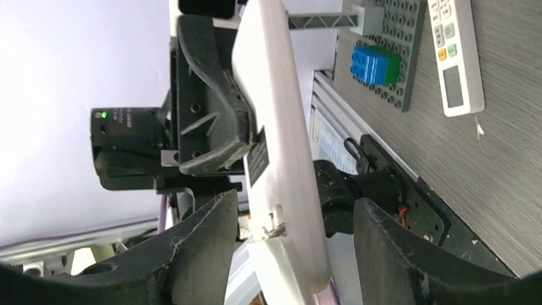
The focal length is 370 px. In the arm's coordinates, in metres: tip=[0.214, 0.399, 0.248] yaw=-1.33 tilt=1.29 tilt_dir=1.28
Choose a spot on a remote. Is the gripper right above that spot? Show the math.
Remote: at (277, 151)
Where the gripper would land: (293, 203)
Offset right in the image ~ -0.005 m
Offset up in the image ~ 0.021 m
Image right, in the arm's axes = (cos(yaw), sin(yaw)) = (cos(-1.33), sin(-1.33)) = (0.238, -0.971)
Image up, in the arm's axes = (-sin(yaw), cos(yaw)) = (0.971, 0.238)
Move = offset right * image right + offset up * image up = -0.005 * (0.238, -0.971) + 0.021 * (0.971, 0.238) = (0.019, 0.010) m
Target = tip + move = (0.214, 0.399) + (0.019, 0.010) = (0.233, 0.409) m
Length of the move = sqrt(0.019**2 + 0.010**2) = 0.021 m
Lined up (within 0.02 m)? 0.021 >= 0.02, so no
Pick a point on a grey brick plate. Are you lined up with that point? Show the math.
Grey brick plate: at (404, 48)
Where the gripper would land: (293, 203)
Offset right in the image ~ -0.254 m (measured parallel to the ground, though from here the point appears right of the landing spot)
Offset up in the image ~ 0.036 m
Image right, in the arm's axes = (cos(yaw), sin(yaw)) = (cos(-1.33), sin(-1.33)) = (0.238, -0.971)
Image up, in the arm's axes = (-sin(yaw), cos(yaw)) = (0.971, 0.238)
Move = offset right * image right + offset up * image up = -0.254 * (0.238, -0.971) + 0.036 * (0.971, 0.238) = (-0.025, 0.255) m
Target = tip + move = (0.214, 0.399) + (-0.025, 0.255) = (0.189, 0.654) m
Length of the move = sqrt((-0.025)**2 + 0.255**2) = 0.256 m
Lined up (within 0.02 m)? 0.256 >= 0.02, so no
